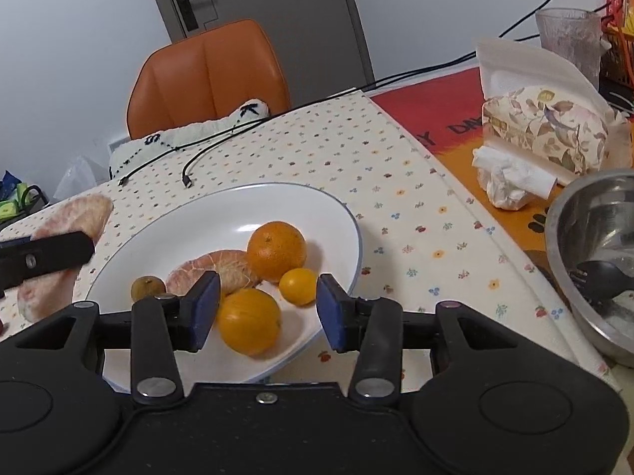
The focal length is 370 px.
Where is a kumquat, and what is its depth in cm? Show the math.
Position in the image: (297, 285)
Edges: (295, 305), (298, 267)
Size in the image = sqrt((298 - 295)**2 + (305 - 267)**2) = 38 px
Physical size ~ 2.4 cm
Depth = focal length * physical size / size in the image = 370 * 2.4 / 38 = 23.4 cm
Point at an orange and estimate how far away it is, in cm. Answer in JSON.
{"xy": [249, 322], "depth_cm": 19.8}
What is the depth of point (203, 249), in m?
0.318
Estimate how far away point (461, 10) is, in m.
0.867
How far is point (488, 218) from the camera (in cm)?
24.2
